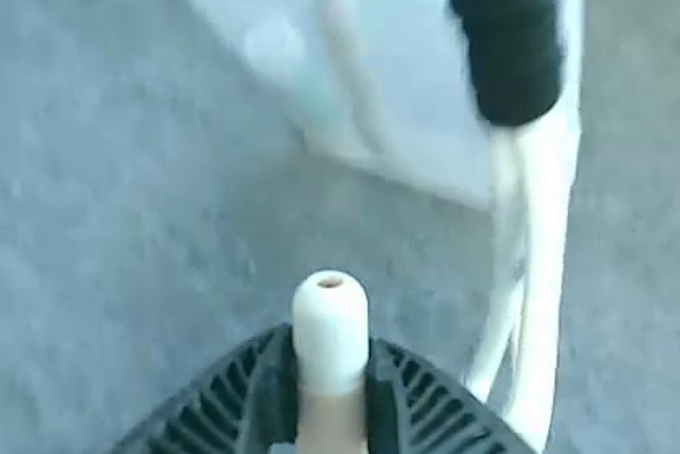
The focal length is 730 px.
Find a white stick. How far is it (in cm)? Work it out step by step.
Location: (332, 342)
Opposite edges: (298, 437), (364, 436)
Size in the image = √((364 − 298)² + (437 − 436)²) = 66 px
Actual size ≈ 1.1 cm
Distance = focal length × actual size / size in the image = 730 × 1.1 / 66 = 12.2 cm
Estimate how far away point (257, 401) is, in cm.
10.9
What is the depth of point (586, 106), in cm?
35.1
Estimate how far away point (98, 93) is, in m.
0.330
